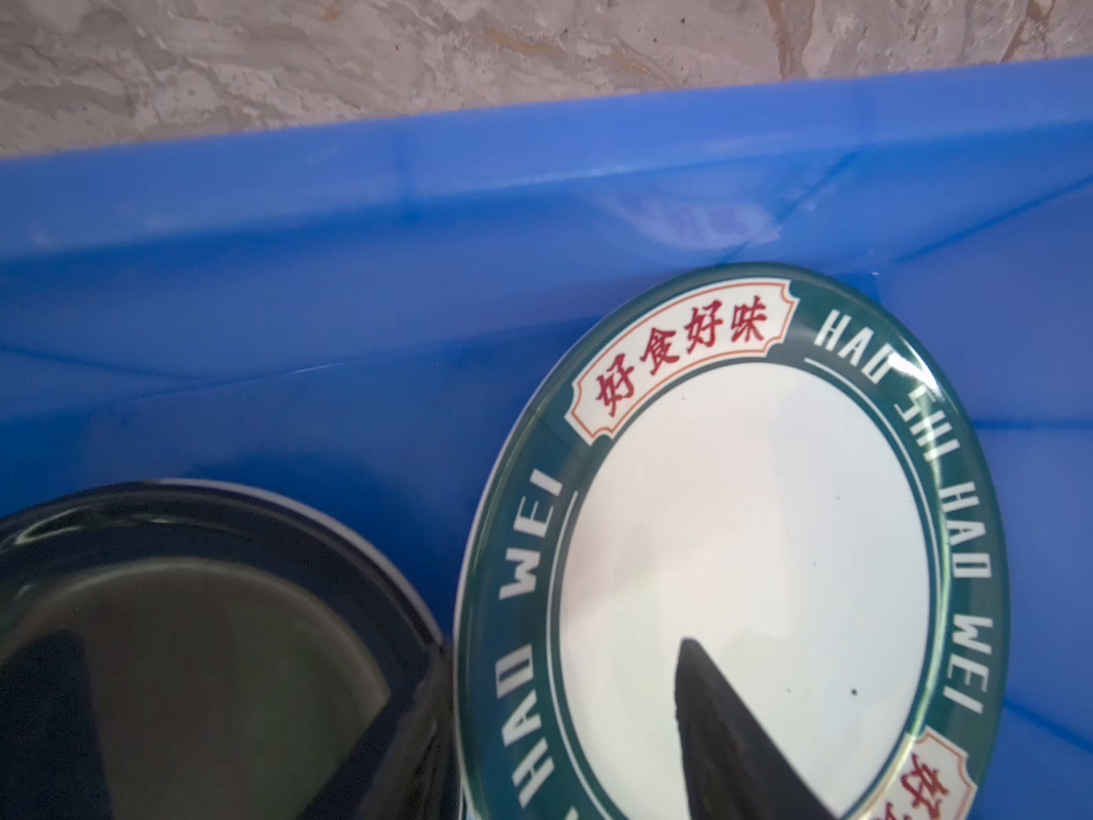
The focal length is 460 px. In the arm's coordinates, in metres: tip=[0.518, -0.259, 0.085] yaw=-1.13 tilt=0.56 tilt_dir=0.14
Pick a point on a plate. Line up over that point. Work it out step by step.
Plate: pixel (736, 570)
Where the gripper would land: (550, 636)
Gap right in the image ≈ 0.056 m
Gap up in the image ≈ 0.007 m
Image right, in the arm's axes = (cos(yaw), sin(yaw)) = (cos(-1.13), sin(-1.13)) = (0.427, -0.904)
Image up, in the arm's axes = (-sin(yaw), cos(yaw)) = (0.904, 0.427)
Move = gap right × image right + gap up × image up = 0.056 × (0.427, -0.904) + 0.007 × (0.904, 0.427) = (0.030, -0.048) m
Target = tip + move = (0.518, -0.259) + (0.030, -0.048) = (0.548, -0.307) m
Length of the move = √(0.030² + (-0.048)²) = 0.057 m
Lined up before the move (within 0.02 m)? 0.057 ≥ 0.02, so no
